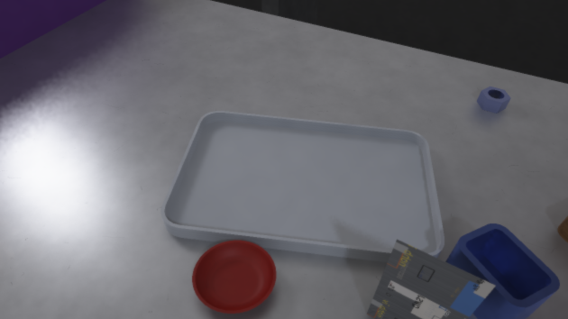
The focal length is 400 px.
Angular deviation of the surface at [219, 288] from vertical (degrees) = 90
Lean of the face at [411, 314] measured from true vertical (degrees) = 0
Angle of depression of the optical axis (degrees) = 43
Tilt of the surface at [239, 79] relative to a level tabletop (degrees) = 0
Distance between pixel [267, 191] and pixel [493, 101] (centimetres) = 39
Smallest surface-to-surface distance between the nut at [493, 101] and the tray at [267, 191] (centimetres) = 15
